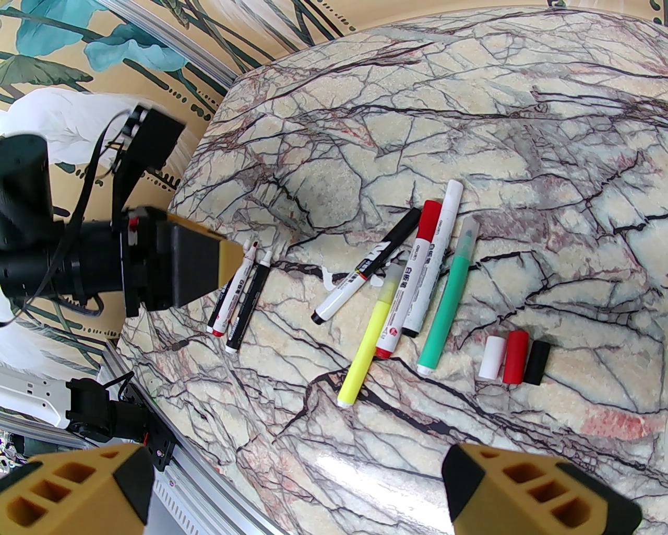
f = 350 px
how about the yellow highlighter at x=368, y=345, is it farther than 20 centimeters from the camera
Yes.

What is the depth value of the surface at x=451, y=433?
Depth: 22.8 centimeters.

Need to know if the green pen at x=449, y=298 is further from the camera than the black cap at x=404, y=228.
No.

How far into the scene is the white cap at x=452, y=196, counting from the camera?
Close to 28.3 centimeters.

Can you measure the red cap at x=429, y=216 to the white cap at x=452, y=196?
roughly 2.7 centimeters

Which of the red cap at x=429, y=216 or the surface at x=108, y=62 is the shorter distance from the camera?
The red cap at x=429, y=216 is the nearer one.

